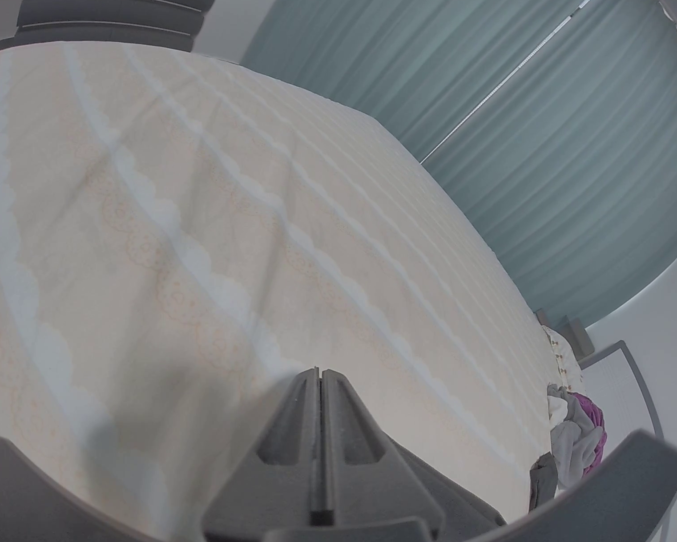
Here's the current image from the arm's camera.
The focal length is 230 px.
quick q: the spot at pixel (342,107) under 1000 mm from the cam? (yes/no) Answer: yes
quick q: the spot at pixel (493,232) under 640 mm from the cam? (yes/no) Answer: no
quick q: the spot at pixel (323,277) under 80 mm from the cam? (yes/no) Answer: no
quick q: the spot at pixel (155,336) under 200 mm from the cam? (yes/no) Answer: yes
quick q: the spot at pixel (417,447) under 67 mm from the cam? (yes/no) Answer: no
